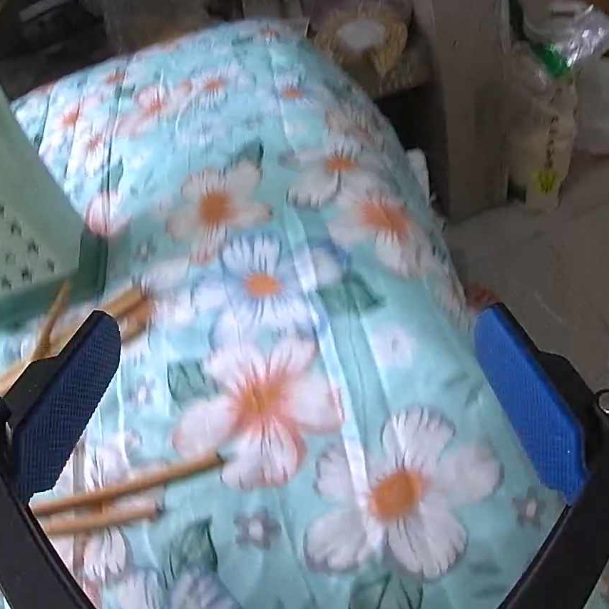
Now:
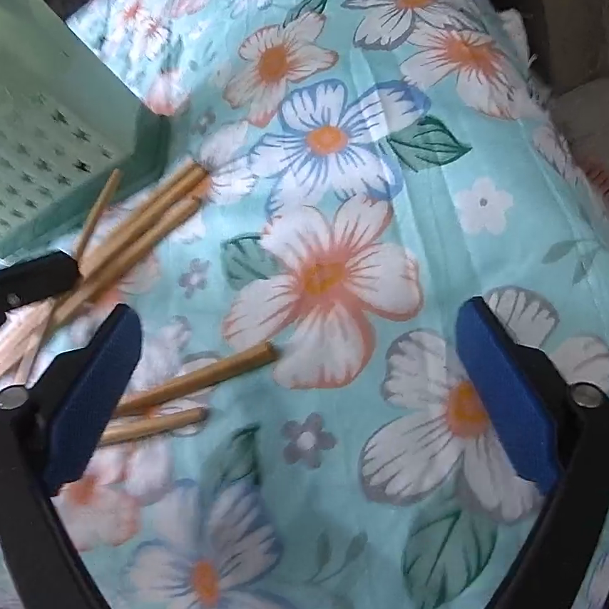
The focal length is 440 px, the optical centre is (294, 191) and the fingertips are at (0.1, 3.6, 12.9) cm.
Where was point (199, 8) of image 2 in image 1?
[141, 134]
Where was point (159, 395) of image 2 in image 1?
[113, 493]
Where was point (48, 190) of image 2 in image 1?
out of view
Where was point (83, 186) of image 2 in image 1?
[22, 291]
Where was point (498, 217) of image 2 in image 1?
[406, 355]
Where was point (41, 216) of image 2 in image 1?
out of view
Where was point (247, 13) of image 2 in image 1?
[188, 150]
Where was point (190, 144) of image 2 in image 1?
[131, 269]
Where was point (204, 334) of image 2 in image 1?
[153, 443]
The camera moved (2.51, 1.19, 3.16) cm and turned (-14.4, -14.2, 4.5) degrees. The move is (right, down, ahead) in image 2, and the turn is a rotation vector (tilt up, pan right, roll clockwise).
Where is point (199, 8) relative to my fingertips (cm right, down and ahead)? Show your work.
In image 1: (141, 134)
Lens distortion: noticeable, but triangulation still works here
Corrected for the turn = (141, 134) rotated by (14.4, 14.2, -4.5) degrees = (242, 30)
Shift in x = 242 - 199 = 43 px
Pixels from centre = 242 - 294 = -52 px
Depth = (focal length * move right - pixels from centre * move ahead) / shift = (440 * 2.51 - (-52) * 3.16) / 43 = (1104.4 - (-164.32)) / 43 = 1268.72 / 43 = 29.5 cm
Right of the camera ~ -6.8 cm
Down from the camera ~ -13.4 cm
Offset = (right, down, depth) - fingertips = (-6.8, -13.4, 29.5) - (0.1, 3.6, 12.9) = (-6.9, -17.0, 16.6) cm
Between the fingers? no
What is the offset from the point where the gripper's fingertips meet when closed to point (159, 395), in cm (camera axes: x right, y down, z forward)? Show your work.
In image 1: (113, 493)
Lens distortion: too large to triangulate
Estimated depth ~ 15.4 cm
Right of the camera ~ -5.3 cm
Down from the camera ~ 8.0 cm
Offset = (right, down, depth) - fingertips = (-5.3, 8.0, 15.4) - (0.1, 3.6, 12.9) = (-5.4, 4.4, 2.5) cm
Between the fingers? no
